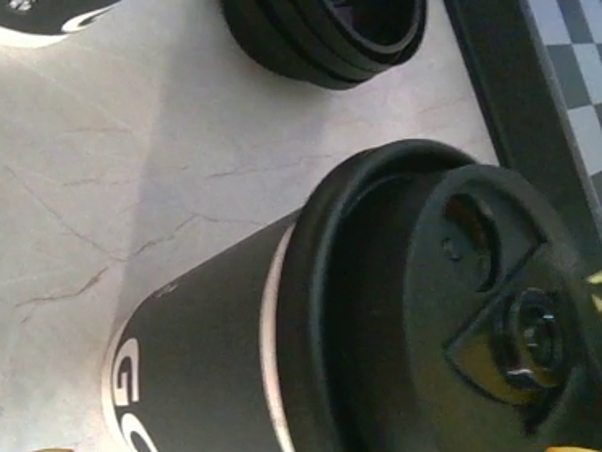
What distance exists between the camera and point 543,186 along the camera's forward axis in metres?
0.365

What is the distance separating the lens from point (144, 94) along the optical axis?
22.3cm

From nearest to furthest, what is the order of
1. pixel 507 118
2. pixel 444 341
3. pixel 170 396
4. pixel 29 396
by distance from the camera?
pixel 444 341
pixel 170 396
pixel 29 396
pixel 507 118

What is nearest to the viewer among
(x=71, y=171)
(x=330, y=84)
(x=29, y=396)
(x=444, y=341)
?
(x=444, y=341)

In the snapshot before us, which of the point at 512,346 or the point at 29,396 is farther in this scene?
the point at 29,396

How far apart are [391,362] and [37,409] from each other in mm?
119

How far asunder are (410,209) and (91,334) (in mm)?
119

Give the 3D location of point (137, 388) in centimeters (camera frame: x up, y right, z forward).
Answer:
(-4.2, -4.2, 16.2)

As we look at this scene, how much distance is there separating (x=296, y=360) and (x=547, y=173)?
0.301 meters

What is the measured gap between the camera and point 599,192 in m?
0.363

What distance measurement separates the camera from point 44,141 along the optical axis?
19.5cm

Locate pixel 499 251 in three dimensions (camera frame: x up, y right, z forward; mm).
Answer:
(-5, 38, 121)

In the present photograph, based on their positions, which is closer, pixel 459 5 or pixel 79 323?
pixel 79 323

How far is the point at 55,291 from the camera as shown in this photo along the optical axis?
185 mm

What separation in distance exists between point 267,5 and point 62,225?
0.108 metres

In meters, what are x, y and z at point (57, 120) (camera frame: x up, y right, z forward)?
(0.033, -0.076, 0.199)

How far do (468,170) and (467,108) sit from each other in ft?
0.861

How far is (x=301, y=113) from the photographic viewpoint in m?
0.274

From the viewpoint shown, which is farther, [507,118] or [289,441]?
[507,118]

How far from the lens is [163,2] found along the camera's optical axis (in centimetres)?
24.0

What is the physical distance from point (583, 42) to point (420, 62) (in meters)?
0.132

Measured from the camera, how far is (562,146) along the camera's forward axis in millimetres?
354

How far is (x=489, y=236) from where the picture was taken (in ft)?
0.401
